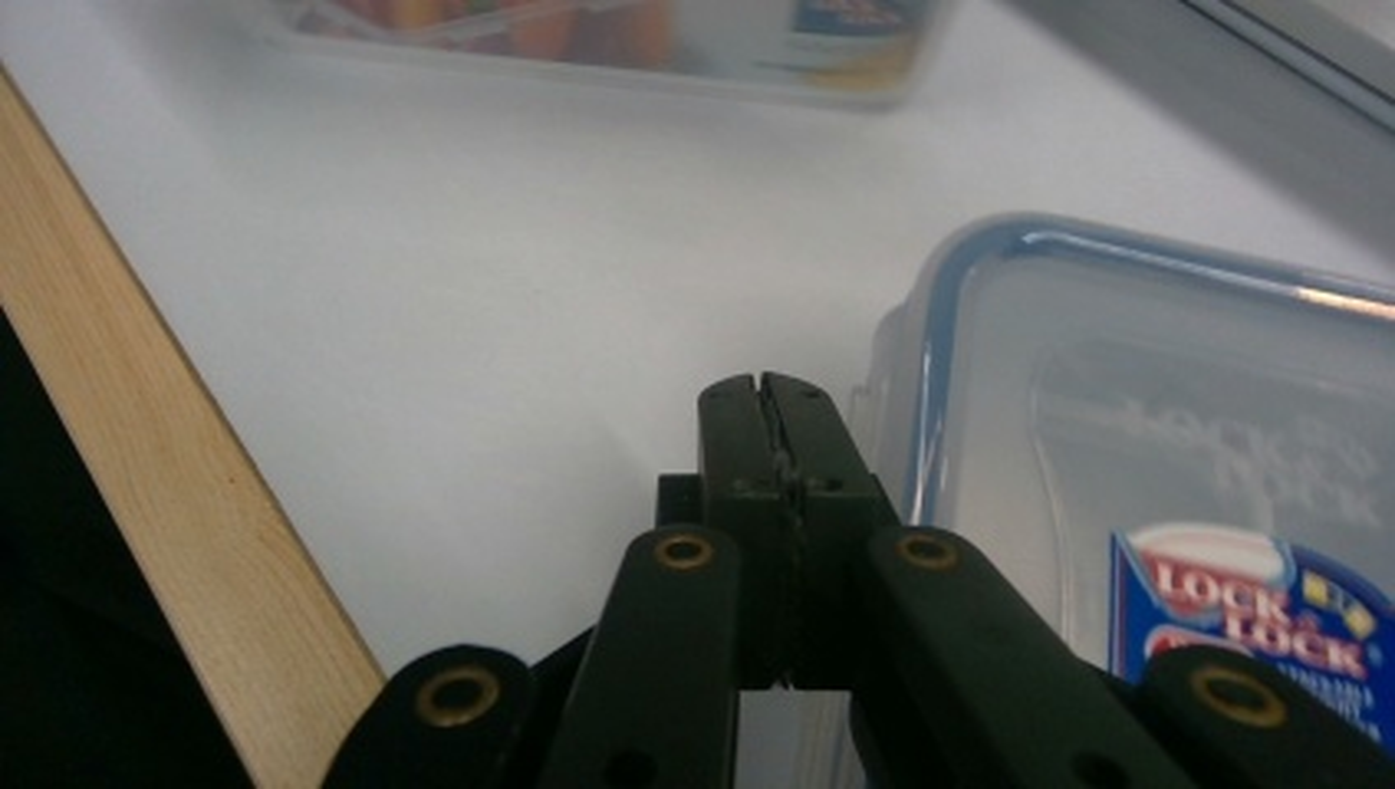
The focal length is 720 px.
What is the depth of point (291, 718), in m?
0.126
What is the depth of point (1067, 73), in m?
0.195
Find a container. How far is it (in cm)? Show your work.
Location: (778, 47)
Edge pixels: (324, 50), (919, 50)
Size in the image = 919 - 324 = 595 px
Real size ~ 16.0 cm
Distance from the camera = focal length * real size / size in the image = 720 * 16.0 / 595 = 19.4 cm
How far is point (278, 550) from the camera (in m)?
0.137
